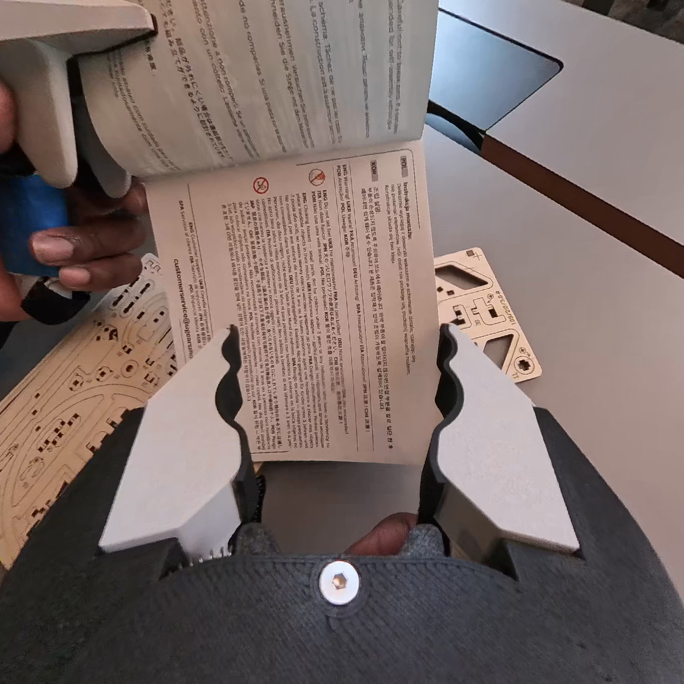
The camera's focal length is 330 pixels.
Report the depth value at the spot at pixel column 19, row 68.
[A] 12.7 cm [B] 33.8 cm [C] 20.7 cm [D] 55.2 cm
[A]
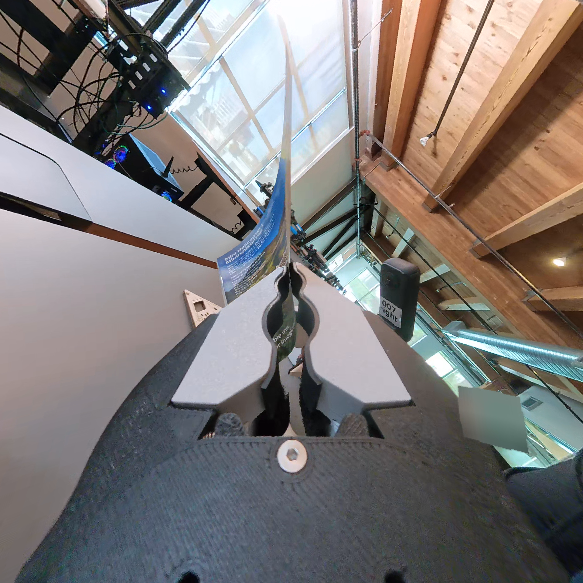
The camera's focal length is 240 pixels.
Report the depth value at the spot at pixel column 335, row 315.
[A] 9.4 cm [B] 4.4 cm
[A]
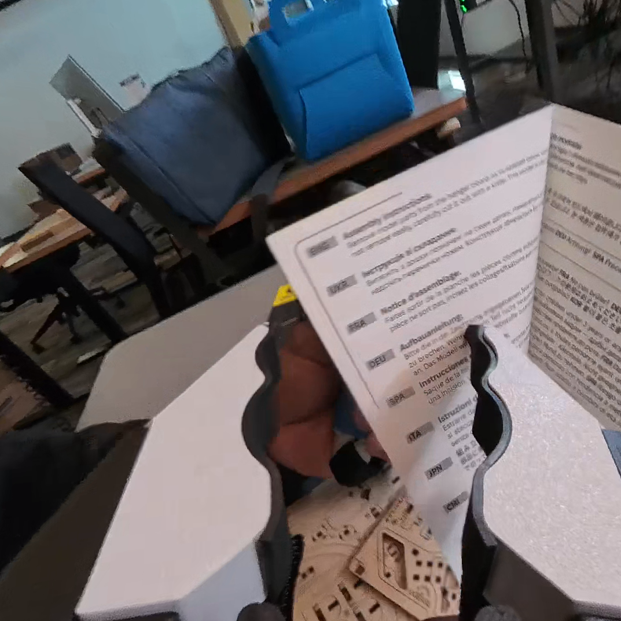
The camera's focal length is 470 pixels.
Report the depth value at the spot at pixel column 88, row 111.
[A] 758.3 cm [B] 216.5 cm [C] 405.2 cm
[C]
